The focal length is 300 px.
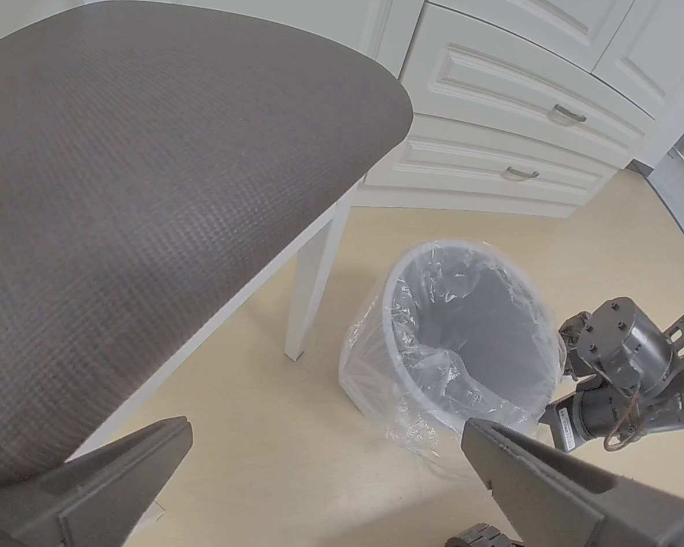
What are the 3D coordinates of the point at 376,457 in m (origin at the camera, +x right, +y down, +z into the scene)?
(0.057, 0.291, 0.427)

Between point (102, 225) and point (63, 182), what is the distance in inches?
0.95

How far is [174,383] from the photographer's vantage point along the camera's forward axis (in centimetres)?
41.9

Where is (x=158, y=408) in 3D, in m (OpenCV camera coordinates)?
(-0.284, 0.211, 0.390)

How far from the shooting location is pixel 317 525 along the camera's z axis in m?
0.354

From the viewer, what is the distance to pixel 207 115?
0.084 m

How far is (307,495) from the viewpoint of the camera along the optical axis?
37.7cm

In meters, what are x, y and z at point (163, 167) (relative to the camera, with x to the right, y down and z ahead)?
(-0.047, -0.028, 0.068)

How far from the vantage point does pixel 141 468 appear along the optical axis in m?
0.058

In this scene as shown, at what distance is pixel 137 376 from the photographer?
57mm

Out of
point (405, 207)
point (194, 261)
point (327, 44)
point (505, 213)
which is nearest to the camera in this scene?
point (194, 261)

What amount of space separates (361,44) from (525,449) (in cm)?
48.9

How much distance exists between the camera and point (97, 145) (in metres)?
0.068

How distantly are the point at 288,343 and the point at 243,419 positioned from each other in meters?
0.142

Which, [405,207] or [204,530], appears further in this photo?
[405,207]

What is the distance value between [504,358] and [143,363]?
418 mm

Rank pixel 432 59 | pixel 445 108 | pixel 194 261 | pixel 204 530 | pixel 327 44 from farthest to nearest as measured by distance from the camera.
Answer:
1. pixel 445 108
2. pixel 432 59
3. pixel 204 530
4. pixel 327 44
5. pixel 194 261

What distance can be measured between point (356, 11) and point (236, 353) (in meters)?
0.548

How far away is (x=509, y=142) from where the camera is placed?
0.577 m

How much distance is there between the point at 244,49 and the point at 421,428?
0.325m

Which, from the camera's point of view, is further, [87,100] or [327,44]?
[327,44]

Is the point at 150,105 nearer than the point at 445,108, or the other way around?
the point at 150,105

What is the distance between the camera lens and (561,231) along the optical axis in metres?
0.865
